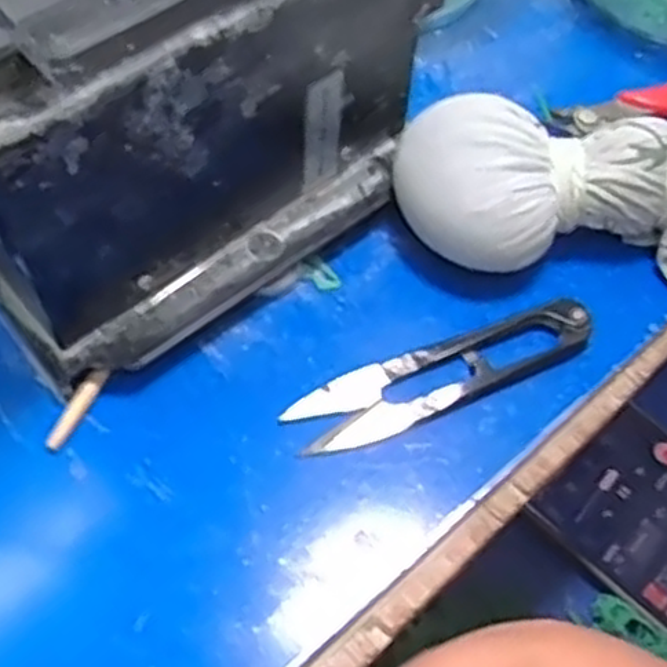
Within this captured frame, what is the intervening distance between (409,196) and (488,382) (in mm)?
66

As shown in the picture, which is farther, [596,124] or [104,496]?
[596,124]

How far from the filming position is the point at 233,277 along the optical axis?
303 millimetres

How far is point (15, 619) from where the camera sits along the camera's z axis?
0.857 feet

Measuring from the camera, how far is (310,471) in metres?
0.286

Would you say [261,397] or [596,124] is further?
[596,124]

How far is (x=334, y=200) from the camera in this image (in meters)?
0.322

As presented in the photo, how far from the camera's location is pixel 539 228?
0.299 meters

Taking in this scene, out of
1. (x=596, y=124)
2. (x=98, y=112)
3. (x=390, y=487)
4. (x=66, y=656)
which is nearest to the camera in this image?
(x=98, y=112)

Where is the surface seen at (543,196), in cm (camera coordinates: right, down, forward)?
(6.8, -4.5, 29.8)

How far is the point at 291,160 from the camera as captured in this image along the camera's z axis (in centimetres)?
30.2

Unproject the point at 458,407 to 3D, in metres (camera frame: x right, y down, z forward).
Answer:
(0.039, 0.023, 0.298)

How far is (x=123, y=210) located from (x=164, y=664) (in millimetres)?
124

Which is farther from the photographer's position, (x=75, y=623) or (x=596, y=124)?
(x=596, y=124)

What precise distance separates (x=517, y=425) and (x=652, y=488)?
165 millimetres

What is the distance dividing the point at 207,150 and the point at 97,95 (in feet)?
0.174

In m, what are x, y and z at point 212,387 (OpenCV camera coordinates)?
(-0.039, 0.017, 0.301)

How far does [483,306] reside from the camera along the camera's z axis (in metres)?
0.319

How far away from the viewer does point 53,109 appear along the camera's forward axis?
0.209m

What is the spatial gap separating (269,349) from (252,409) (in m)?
0.023

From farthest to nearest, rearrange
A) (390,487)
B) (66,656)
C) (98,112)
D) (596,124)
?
(596,124), (390,487), (66,656), (98,112)

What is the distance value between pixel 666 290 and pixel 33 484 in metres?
0.217

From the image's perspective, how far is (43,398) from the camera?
0.297m
